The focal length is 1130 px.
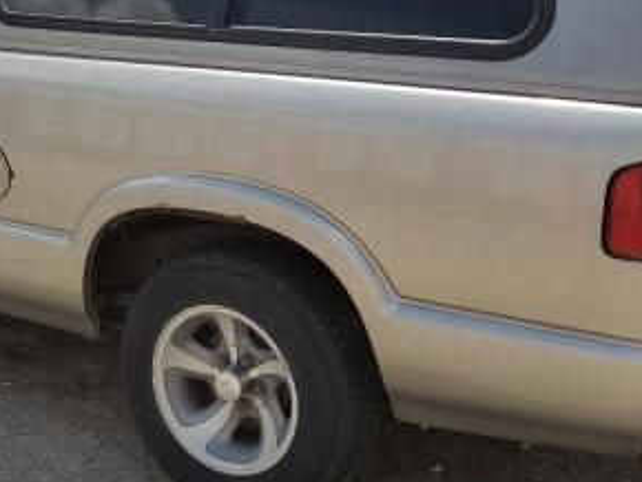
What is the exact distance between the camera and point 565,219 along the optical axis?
2643 mm

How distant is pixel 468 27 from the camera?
9.19 ft

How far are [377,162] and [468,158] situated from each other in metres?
0.24

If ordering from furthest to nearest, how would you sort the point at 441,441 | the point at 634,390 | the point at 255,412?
the point at 441,441 → the point at 255,412 → the point at 634,390

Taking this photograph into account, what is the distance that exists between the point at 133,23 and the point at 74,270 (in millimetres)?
783

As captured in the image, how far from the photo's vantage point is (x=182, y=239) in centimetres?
344

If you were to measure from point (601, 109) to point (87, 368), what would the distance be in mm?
2438

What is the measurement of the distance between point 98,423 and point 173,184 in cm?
116

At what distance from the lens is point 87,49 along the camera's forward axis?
10.9ft

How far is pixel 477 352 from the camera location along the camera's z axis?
2843 millimetres

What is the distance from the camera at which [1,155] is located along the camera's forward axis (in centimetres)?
345

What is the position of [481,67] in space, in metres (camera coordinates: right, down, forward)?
(0.38, -0.42, 2.75)

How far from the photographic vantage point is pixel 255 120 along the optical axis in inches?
117

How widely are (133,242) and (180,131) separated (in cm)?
58

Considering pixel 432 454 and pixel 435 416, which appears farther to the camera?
pixel 432 454

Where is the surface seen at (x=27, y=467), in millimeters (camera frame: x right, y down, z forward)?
(-931, 721, 3569)

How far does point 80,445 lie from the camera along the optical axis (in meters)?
3.73

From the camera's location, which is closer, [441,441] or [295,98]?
[295,98]

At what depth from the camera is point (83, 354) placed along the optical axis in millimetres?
4457

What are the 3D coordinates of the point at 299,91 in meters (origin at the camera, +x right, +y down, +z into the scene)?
(-0.05, -0.39, 2.94)

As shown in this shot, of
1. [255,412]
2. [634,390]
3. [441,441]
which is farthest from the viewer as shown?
[441,441]

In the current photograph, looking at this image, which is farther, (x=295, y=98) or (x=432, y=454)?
(x=432, y=454)

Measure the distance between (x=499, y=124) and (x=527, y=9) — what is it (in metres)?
0.29
